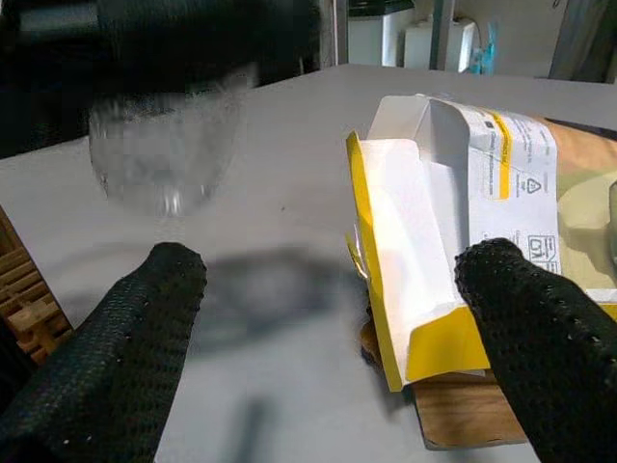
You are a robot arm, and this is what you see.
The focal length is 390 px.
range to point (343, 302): 21.1 cm
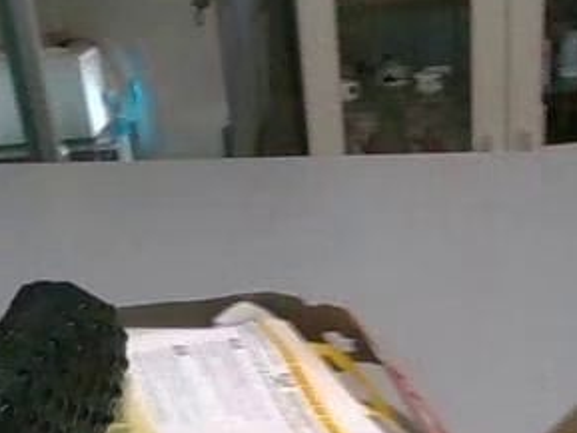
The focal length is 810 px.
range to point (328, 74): 130.9 cm
